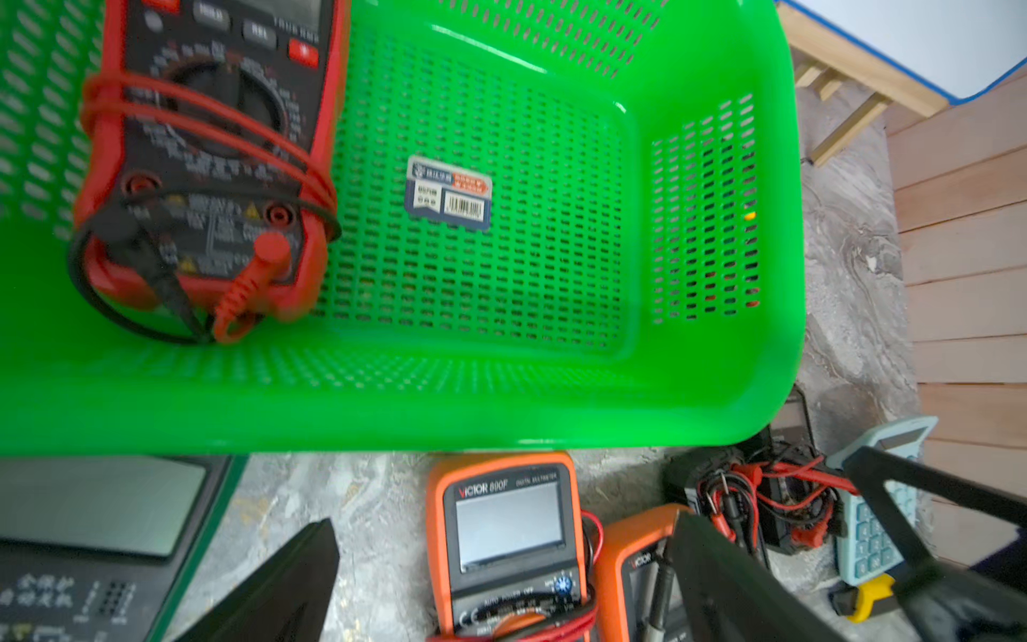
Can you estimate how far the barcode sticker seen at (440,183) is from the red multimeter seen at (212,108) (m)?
0.114 m.
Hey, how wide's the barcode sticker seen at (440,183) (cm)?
3.5 cm.
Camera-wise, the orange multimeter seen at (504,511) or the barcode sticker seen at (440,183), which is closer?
The orange multimeter.
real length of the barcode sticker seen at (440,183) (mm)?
53 mm.
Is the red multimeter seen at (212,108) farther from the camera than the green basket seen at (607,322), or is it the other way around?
The green basket.
